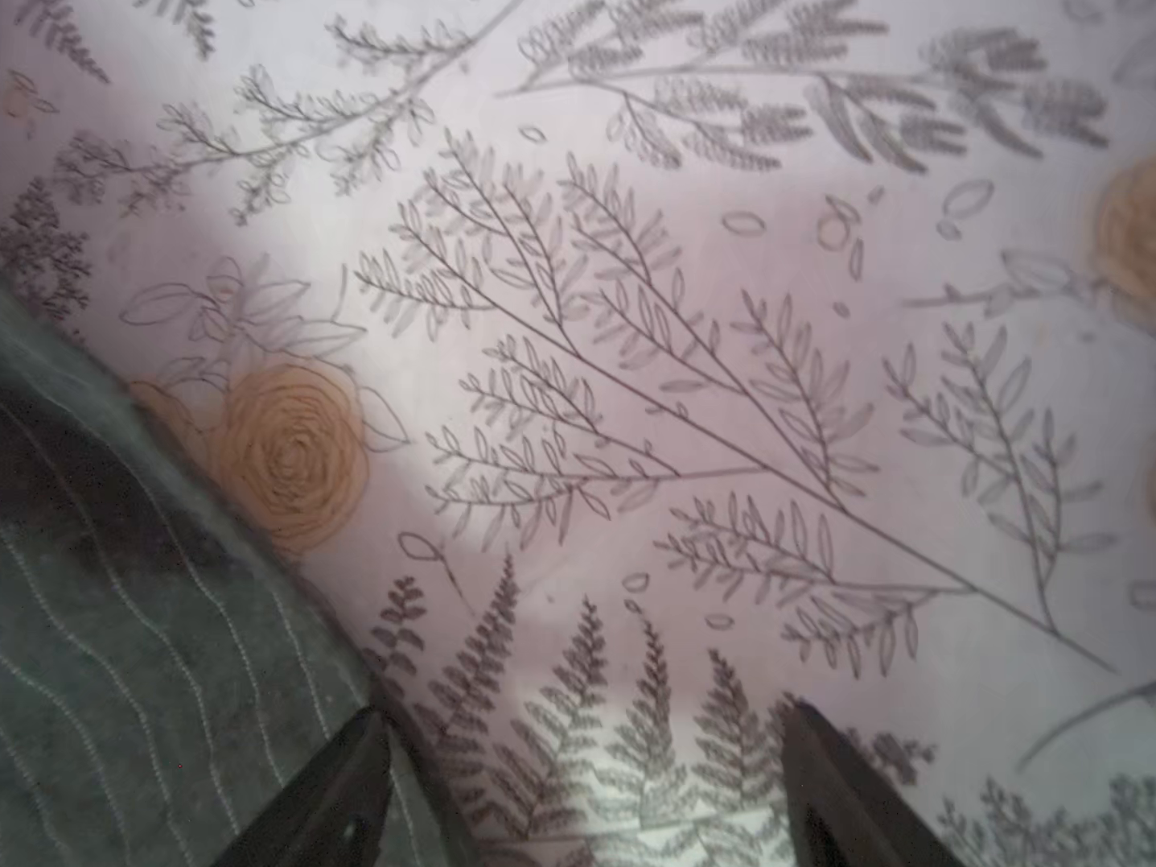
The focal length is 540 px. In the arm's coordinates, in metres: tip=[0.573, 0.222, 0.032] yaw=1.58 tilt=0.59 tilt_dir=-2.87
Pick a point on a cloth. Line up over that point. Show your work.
Cloth: at (741, 334)
Spot straight below the gripper: (590, 712)
Error right in the picture: about 0.032 m
Error up in the picture: about 0.069 m
Picture right, in the arm's axes = (cos(yaw), sin(yaw)) = (cos(1.58), sin(1.58)) = (-0.009, 1.000)
Picture up, in the arm's axes = (-sin(yaw), cos(yaw)) = (-1.000, -0.009)
Move = error right * picture right + error up * picture up = 0.032 * (-0.009, 1.000) + 0.069 * (-1.000, -0.009) = (-0.069, 0.031) m
Target = tip + move = (0.573, 0.222) + (-0.069, 0.031) = (0.504, 0.253) m
Distance to move = sqrt((-0.069)^2 + 0.031^2) = 0.076 m
Lined up to begin with (within 0.02 m)? 0.076 >= 0.02, so no
